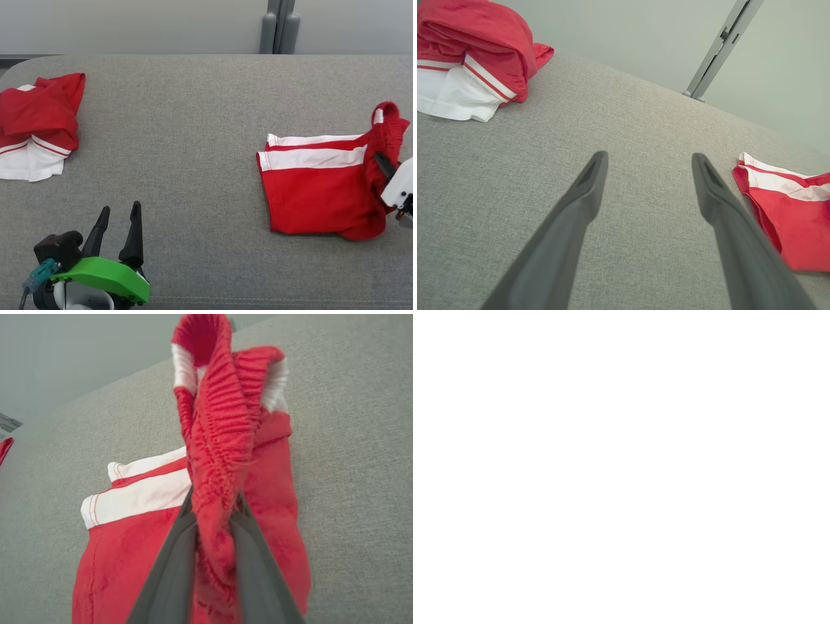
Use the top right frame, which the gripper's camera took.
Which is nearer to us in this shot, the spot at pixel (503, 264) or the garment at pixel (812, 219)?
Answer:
the spot at pixel (503, 264)
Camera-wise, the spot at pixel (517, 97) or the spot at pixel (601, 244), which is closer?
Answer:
the spot at pixel (601, 244)
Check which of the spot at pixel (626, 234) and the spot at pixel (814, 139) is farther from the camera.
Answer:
the spot at pixel (814, 139)
